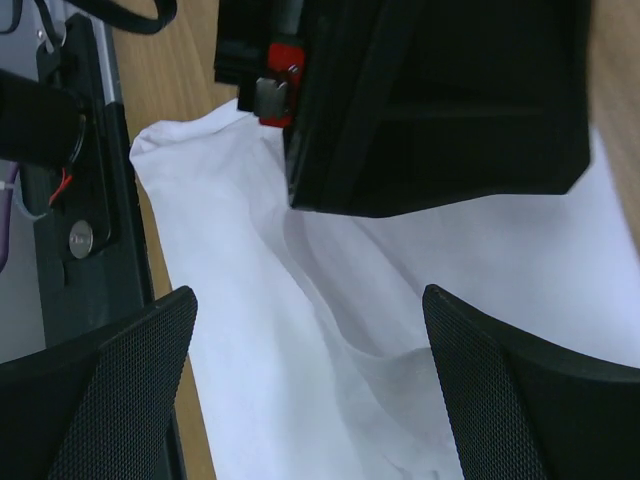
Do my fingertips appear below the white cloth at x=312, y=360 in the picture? No
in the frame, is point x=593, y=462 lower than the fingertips Yes
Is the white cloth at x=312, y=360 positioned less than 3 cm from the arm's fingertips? No
